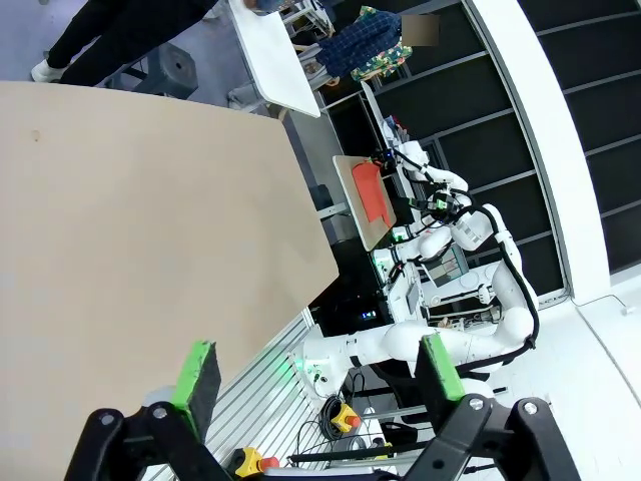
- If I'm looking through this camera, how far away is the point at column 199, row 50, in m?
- Depth: 2.479 m.
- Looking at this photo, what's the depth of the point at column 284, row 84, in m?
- Roughly 1.397 m.
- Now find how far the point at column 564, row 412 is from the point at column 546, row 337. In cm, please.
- Roughly 120.9 cm in a straight line.
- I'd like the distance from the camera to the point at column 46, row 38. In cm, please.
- The depth is 120.9 cm.
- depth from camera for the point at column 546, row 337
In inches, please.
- I'd say 123.9 in.
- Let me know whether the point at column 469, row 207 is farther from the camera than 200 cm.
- No.
